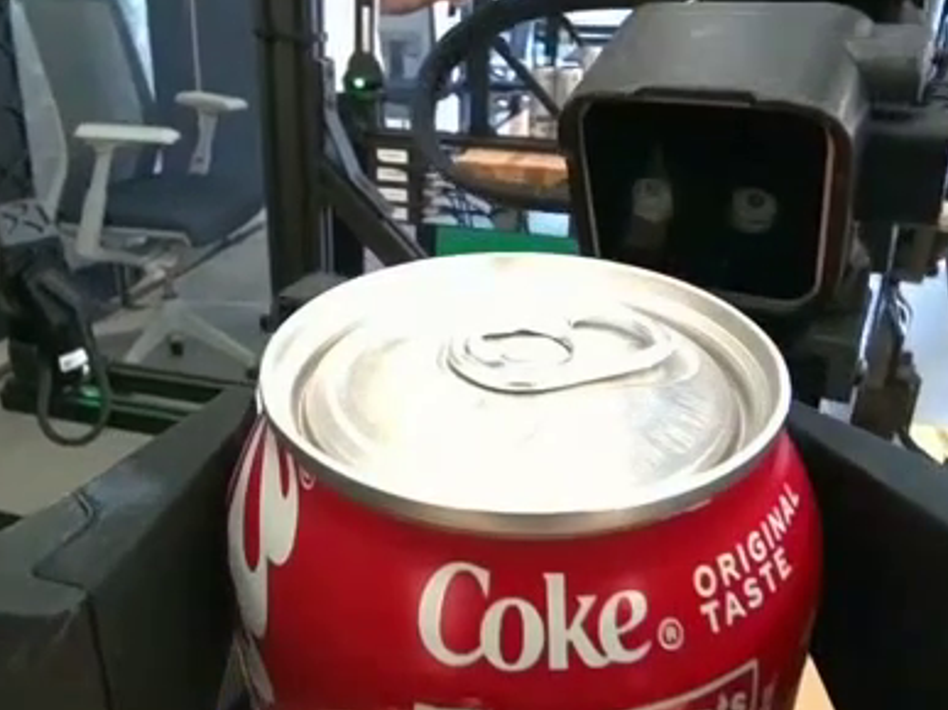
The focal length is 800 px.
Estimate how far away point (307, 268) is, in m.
0.54
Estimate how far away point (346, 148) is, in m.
0.53
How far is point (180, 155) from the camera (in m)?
2.76
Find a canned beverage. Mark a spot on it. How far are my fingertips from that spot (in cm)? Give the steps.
Where the fingertips would meet: pixel (528, 431), depth ~ 10.9 cm
Canned beverage: pixel (522, 527), depth ~ 7.1 cm
Ahead = object depth - fingertip depth = 7.1 - 10.9 = -3.8 cm
Right of the fingertips ~ -0.4 cm
Down from the fingertips ~ 0.2 cm
Distance = sqrt(ahead**2 + right**2 + down**2) = sqrt((-3.8)**2 + (-0.4)**2 + 0.2**2) = 3.8 cm
